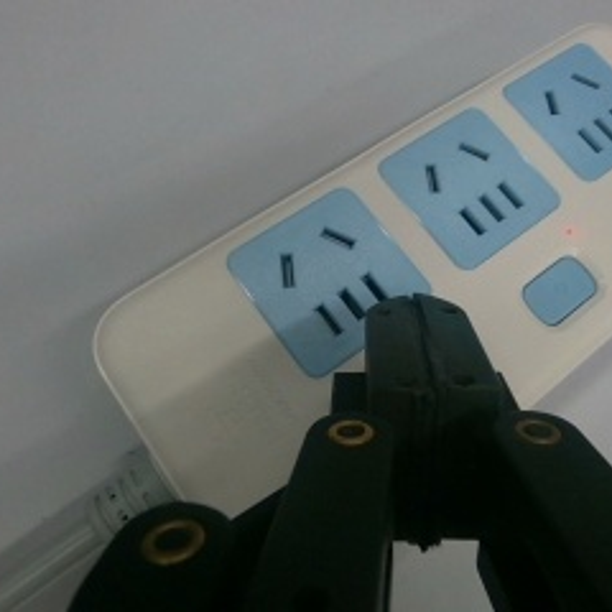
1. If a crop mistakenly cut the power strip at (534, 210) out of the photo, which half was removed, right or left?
right
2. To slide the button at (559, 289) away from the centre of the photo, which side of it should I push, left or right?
left
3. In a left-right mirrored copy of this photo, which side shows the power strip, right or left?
left
